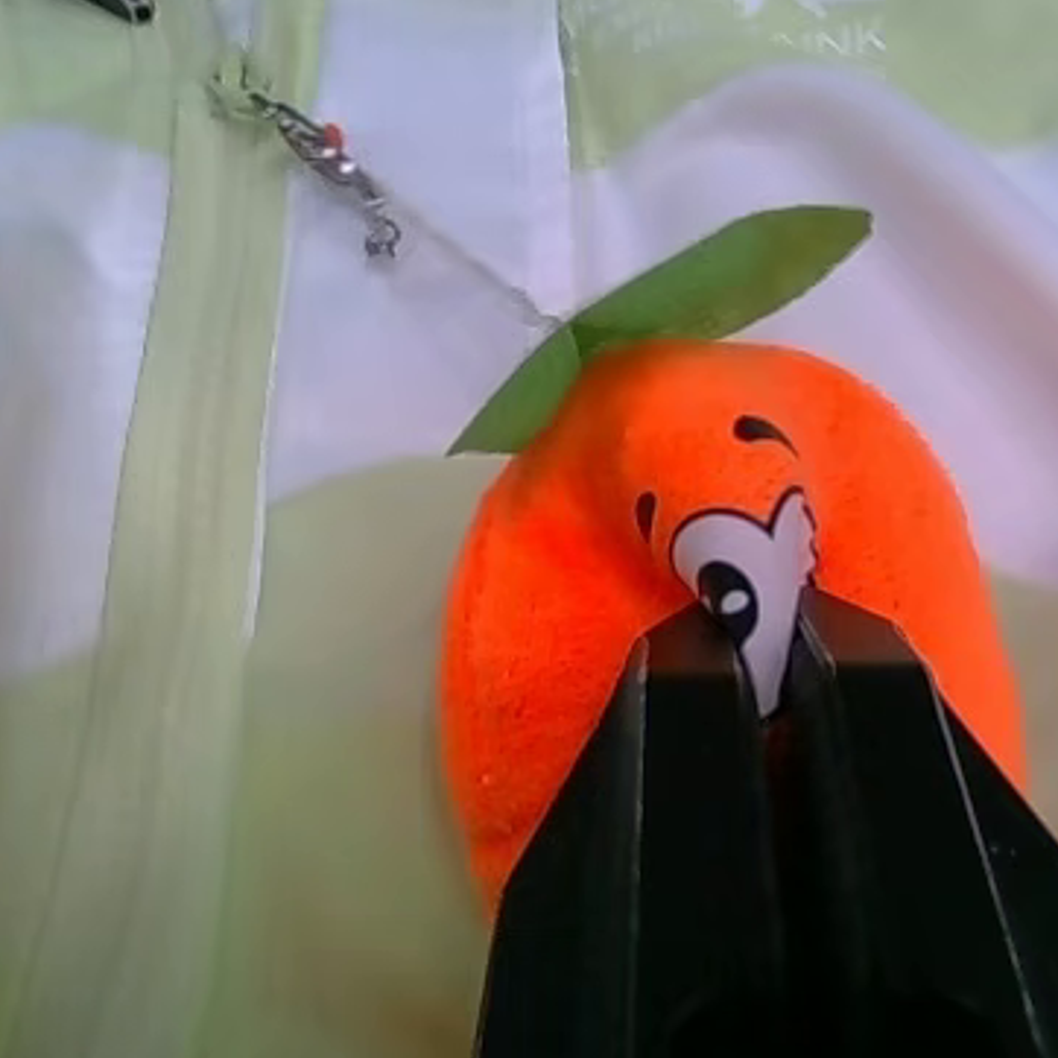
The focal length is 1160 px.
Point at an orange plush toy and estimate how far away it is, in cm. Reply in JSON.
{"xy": [729, 477], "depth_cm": 9.3}
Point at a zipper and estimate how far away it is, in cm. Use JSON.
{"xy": [109, 895], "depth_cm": 10.2}
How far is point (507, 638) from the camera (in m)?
0.10
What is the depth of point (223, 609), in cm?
11.9
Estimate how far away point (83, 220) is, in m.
0.14
